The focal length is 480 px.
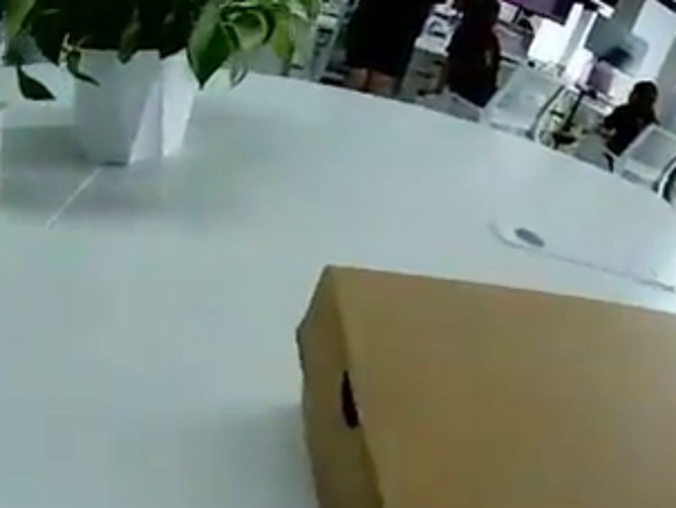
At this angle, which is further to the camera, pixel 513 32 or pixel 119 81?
pixel 513 32

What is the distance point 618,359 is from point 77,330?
30.8 cm

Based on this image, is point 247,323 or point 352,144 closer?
point 247,323

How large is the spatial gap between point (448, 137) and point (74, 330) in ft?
2.401

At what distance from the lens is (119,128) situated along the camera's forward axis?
0.450m

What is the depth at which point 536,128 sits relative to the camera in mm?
2681

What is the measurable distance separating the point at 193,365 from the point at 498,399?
182 mm

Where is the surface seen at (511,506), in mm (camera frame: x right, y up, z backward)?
(49, -73, -116)

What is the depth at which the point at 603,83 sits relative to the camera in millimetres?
3484

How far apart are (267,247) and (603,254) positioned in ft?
1.450

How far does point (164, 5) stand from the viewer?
369 millimetres

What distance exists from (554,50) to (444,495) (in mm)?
5718

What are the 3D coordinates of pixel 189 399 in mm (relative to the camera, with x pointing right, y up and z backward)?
(-84, -74, -243)

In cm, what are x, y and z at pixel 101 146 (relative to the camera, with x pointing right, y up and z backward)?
(-26.0, 12.6, -46.1)

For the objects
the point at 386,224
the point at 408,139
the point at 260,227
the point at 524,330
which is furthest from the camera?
the point at 408,139

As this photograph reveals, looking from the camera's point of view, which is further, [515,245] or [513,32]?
[513,32]

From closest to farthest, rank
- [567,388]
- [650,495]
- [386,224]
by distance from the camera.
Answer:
1. [650,495]
2. [567,388]
3. [386,224]

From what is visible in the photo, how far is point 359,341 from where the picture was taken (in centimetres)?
16.6

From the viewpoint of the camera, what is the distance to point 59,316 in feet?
0.904

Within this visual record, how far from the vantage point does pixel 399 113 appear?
91.8 cm

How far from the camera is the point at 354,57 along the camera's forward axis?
2.641 metres

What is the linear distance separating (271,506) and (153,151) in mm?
411

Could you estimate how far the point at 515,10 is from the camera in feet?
10.511
